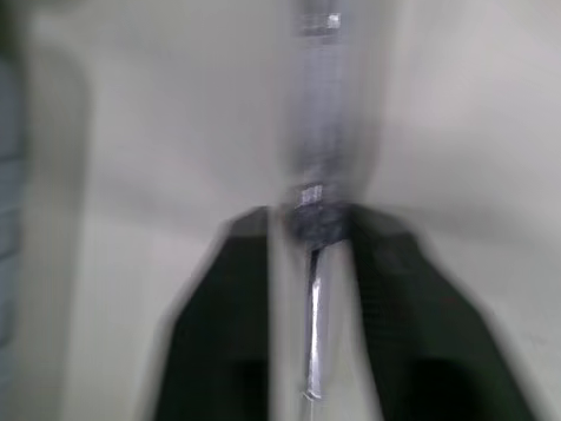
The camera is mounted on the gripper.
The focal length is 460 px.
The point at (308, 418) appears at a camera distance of 112 mm.
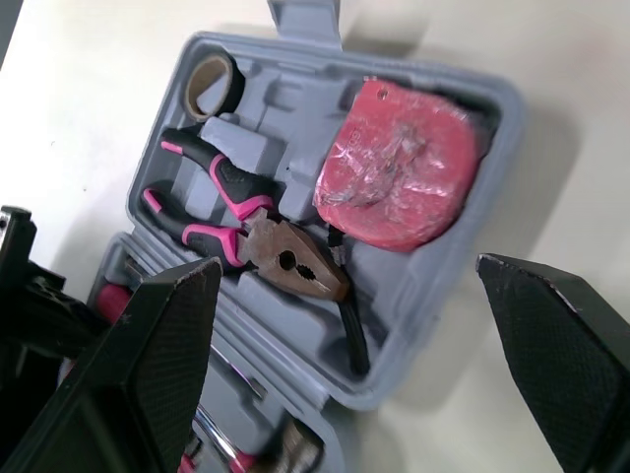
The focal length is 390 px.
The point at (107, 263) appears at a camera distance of 246 mm.
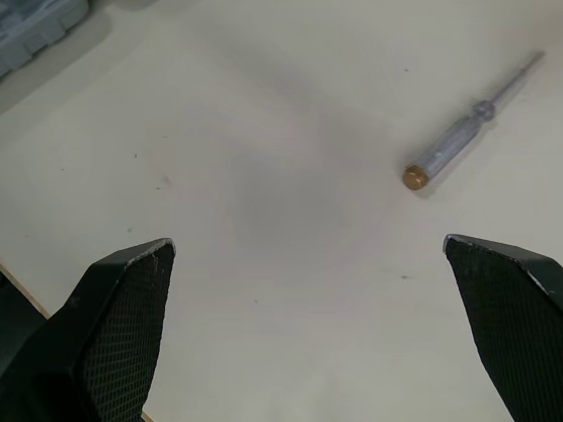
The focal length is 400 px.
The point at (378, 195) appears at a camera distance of 218 mm.
